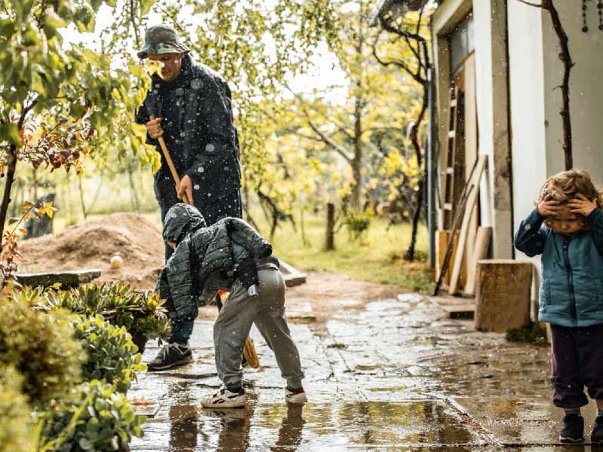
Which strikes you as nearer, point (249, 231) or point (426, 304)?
point (249, 231)

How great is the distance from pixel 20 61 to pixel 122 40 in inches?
222

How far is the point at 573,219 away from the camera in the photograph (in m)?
3.80

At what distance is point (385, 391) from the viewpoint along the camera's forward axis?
15.5 ft

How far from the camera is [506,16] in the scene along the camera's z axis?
7959mm

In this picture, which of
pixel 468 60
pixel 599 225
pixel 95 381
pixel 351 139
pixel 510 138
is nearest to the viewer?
pixel 95 381

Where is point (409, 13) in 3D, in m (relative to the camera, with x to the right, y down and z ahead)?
(1.69, -3.33, 13.00)

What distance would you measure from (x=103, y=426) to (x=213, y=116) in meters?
3.14

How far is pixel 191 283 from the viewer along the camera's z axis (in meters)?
4.08

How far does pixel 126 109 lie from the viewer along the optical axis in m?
2.99

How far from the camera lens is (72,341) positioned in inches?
97.5

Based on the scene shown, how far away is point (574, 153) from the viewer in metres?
6.39

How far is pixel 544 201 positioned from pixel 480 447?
3.78 feet

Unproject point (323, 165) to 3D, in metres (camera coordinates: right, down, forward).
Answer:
(0.49, -1.35, 18.64)

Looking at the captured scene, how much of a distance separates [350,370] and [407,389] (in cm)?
69

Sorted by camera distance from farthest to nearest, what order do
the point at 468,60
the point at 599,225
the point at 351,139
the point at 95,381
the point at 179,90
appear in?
the point at 351,139
the point at 468,60
the point at 179,90
the point at 599,225
the point at 95,381

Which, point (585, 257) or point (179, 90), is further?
point (179, 90)

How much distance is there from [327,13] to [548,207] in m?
4.91

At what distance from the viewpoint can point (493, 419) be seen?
397 cm

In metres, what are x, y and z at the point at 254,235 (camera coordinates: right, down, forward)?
(-0.23, 0.05, 4.14)

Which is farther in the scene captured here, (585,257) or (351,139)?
(351,139)

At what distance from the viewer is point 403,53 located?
47.5ft

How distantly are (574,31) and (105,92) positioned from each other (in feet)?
14.6
